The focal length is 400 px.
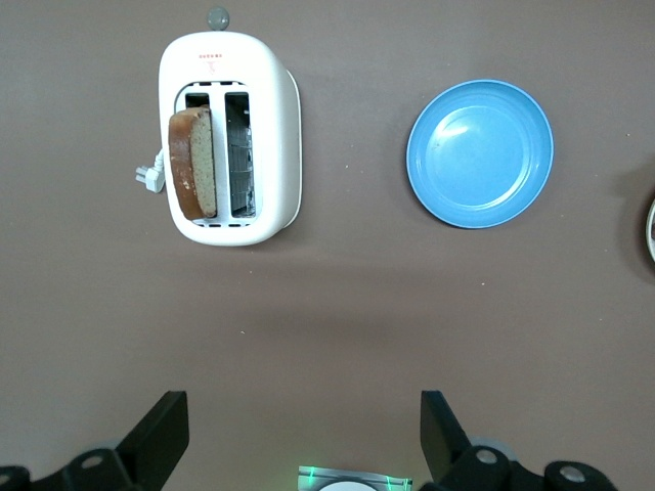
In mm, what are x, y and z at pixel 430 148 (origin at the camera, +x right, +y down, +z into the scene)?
(138, -140, 549)

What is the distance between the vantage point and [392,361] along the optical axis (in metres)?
0.626

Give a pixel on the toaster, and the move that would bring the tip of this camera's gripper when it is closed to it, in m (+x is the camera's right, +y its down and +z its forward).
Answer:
(230, 143), offset (-0.099, -0.178, 0.266)

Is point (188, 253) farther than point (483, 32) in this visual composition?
Yes

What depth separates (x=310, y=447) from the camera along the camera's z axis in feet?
2.185

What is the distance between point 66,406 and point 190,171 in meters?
0.567

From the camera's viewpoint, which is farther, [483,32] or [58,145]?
[58,145]

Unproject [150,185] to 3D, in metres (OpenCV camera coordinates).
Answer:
(-0.255, -0.091, 0.559)

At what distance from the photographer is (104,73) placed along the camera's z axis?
55.2cm

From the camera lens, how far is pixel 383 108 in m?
0.548

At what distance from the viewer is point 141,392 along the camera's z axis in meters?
0.656

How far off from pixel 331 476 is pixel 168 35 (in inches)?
28.81

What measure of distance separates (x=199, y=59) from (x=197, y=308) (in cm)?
37.1

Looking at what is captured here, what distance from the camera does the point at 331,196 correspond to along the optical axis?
0.576 m

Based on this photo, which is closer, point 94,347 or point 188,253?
point 188,253

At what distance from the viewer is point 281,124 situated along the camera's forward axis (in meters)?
0.415

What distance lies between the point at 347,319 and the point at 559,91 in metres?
0.439

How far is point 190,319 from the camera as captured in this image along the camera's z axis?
625 mm
